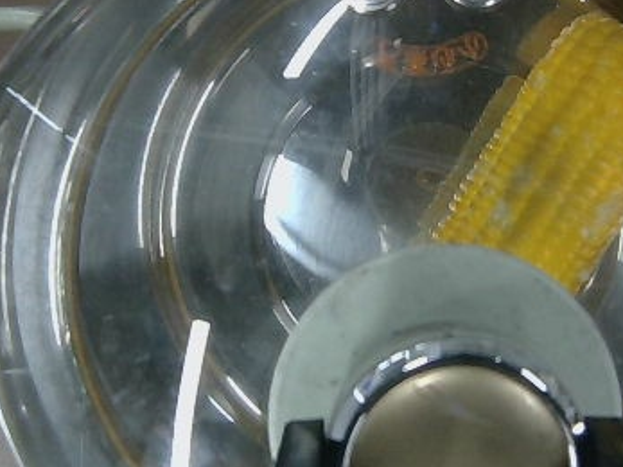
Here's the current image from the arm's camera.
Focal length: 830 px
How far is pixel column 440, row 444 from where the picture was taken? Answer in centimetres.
14.2 cm.
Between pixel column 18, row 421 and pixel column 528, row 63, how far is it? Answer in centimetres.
17.2 cm.
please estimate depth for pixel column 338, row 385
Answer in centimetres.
16.4 cm.
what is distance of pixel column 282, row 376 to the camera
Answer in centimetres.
17.1 cm.
